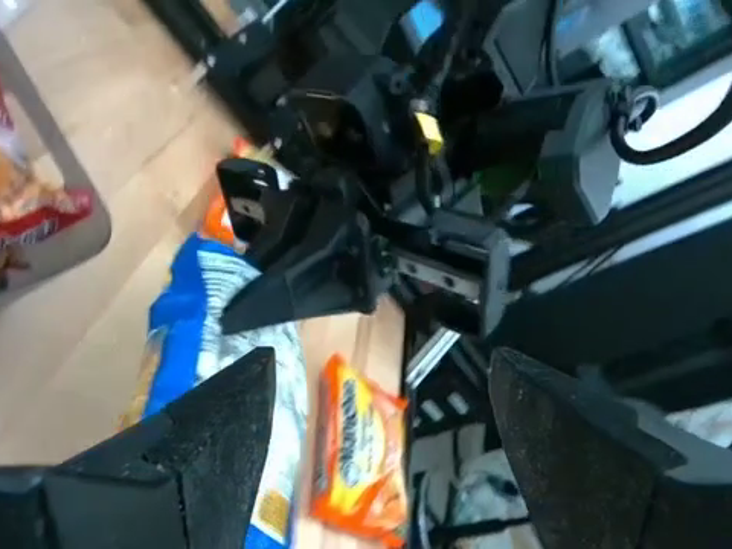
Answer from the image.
i need the depth for the spot at pixel (237, 316)
Roughly 8.6 in

What is the distance between the camera and the spot at pixel (23, 46)?
Roughly 13.4 in

What's the 3D distance the spot at pixel (237, 316) to the spot at pixel (29, 353)?
Roughly 5.4 in

